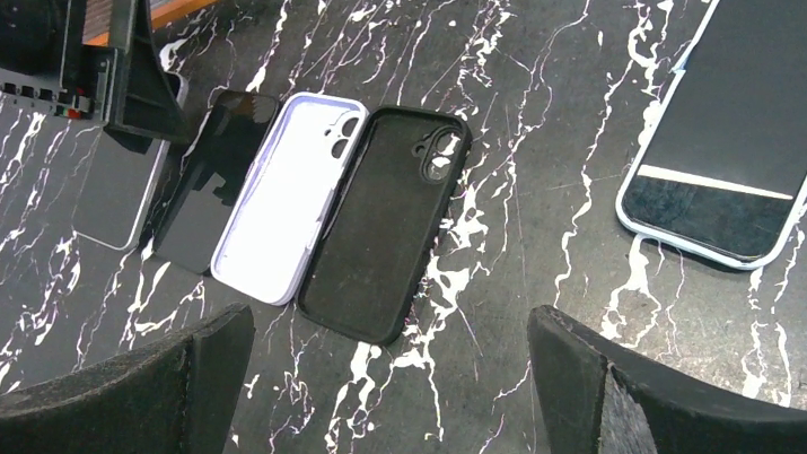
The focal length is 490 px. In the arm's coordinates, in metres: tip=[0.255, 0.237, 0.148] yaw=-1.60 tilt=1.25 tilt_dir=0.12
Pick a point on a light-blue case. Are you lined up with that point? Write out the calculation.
Light-blue case: pixel (754, 118)
Where the gripper would land if lowered straight down: (496, 365)
Gap right in the image ≈ 0.141 m
Gap up in the image ≈ 0.109 m
Image right, in the arm's axes = (cos(yaw), sin(yaw)) = (cos(-1.60), sin(-1.60)) = (-0.029, -1.000)
Image up, in the arm's axes = (-sin(yaw), cos(yaw)) = (1.000, -0.029)
Move = gap right × image right + gap up × image up = 0.141 × (-0.029, -1.000) + 0.109 × (1.000, -0.029) = (0.105, -0.144) m
New position = tip + move = (0.255, 0.237) + (0.105, -0.144) = (0.360, 0.093) m
Distance to move = √(0.105² + (-0.144)²) = 0.178 m
Lined up (within 0.02 m)? 0.178 ≥ 0.02, so no
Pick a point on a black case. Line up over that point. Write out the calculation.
Black case: pixel (384, 221)
Where the gripper would land if lowered straight down: (496, 365)
Gap right in the image ≈ -0.065 m
Gap up in the image ≈ 0.093 m
Image right, in the arm's axes = (cos(yaw), sin(yaw)) = (cos(-1.60), sin(-1.60)) = (-0.029, -1.000)
Image up, in the arm's axes = (-sin(yaw), cos(yaw)) = (1.000, -0.029)
Move = gap right × image right + gap up × image up = -0.065 × (-0.029, -1.000) + 0.093 × (1.000, -0.029) = (0.095, 0.062) m
New position = tip + move = (0.255, 0.237) + (0.095, 0.062) = (0.350, 0.299) m
Distance to move = √(0.095² + 0.062²) = 0.113 m
Lined up already (within 0.02 m)? 0.113 ≥ 0.02, so no
